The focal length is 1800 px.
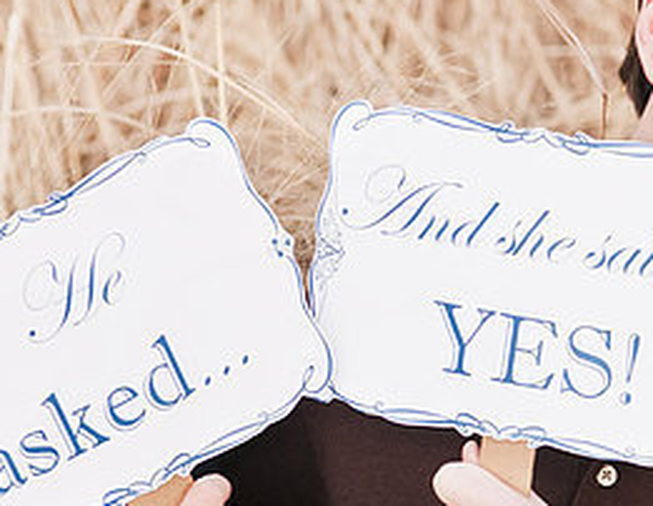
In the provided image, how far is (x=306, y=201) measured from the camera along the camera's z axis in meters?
2.02

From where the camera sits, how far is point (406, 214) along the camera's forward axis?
1.29 meters

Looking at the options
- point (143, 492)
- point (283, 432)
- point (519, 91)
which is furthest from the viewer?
point (519, 91)

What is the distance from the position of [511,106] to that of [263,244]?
1.38m

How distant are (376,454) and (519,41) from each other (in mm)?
1433

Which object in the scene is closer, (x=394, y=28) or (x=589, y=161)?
(x=589, y=161)

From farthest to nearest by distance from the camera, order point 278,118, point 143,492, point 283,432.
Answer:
point 278,118 > point 283,432 > point 143,492

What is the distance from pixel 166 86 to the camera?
243 centimetres

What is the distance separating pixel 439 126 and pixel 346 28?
4.54 feet

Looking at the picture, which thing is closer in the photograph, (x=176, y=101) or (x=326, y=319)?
(x=326, y=319)

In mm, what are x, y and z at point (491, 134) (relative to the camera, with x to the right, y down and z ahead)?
(118, -85, 1291)

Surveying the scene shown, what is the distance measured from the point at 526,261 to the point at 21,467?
0.38 metres

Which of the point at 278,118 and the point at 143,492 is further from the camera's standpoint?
the point at 278,118

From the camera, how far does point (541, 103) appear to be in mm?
2711

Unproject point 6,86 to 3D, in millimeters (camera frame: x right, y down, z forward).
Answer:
(-388, -201, 2197)

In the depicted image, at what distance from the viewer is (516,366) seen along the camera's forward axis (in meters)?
1.25

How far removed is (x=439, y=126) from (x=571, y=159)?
0.32ft

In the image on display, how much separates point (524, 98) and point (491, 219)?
4.55ft

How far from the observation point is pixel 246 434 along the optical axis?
128 centimetres

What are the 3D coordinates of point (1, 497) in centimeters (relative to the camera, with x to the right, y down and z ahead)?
(-23, 17, 127)

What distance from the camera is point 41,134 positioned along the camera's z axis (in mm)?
2215

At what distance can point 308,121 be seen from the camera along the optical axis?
2.22m

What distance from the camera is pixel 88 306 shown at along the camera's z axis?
1.27 meters
